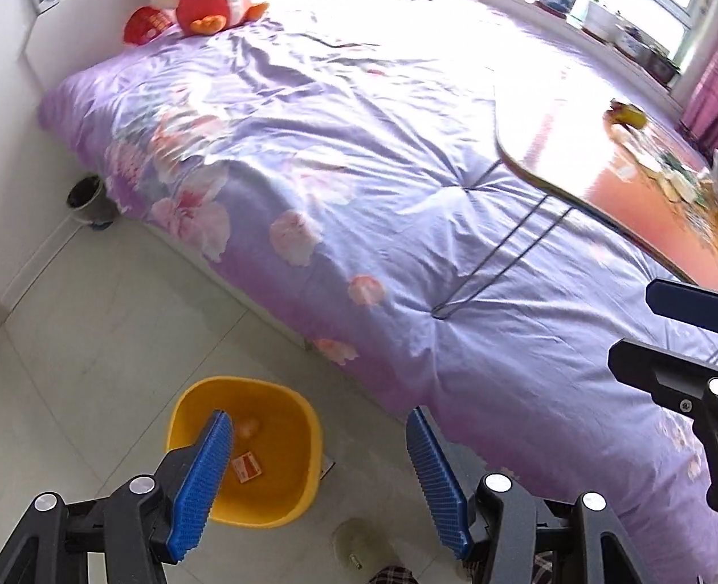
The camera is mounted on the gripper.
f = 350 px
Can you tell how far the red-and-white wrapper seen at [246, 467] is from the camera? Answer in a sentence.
That's 59.0 centimeters.
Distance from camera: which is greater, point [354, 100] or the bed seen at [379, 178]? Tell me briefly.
Farther: point [354, 100]
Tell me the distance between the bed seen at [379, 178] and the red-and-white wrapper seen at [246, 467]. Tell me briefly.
Approximately 57.1 centimeters.
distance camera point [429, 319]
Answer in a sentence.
It's 44.7 centimeters away.
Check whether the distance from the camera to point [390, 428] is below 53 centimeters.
no
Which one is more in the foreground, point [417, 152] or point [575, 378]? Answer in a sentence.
The nearer one is point [575, 378].
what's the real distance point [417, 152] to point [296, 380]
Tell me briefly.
Close to 59.8 centimeters.
